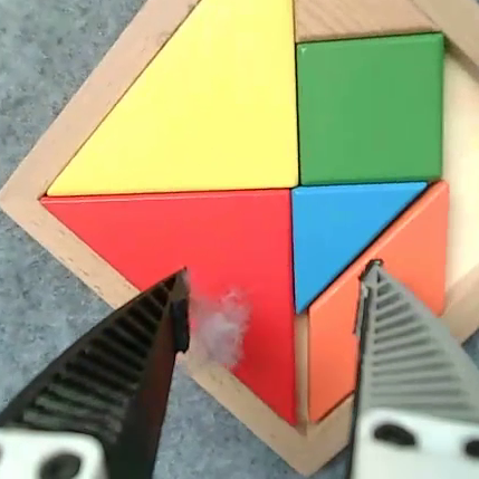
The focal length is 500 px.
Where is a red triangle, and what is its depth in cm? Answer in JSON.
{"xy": [231, 236], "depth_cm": 13.4}
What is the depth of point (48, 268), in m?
0.15
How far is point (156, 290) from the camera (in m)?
0.12
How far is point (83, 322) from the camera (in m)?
0.15
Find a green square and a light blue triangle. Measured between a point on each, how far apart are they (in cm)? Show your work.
Green square: pixel (370, 93), depth ≈ 12.5 cm
Light blue triangle: pixel (337, 219), depth ≈ 13.1 cm
Difference in the image plane ≈ 3.2 cm
Depth difference = 13.1 - 12.5 = 0.6 cm
Total distance = √(difference in the image plane² + depth difference²) = √(3.2² + 0.6²) = 3.3 cm
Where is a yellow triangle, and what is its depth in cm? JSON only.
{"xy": [207, 121], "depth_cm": 13.0}
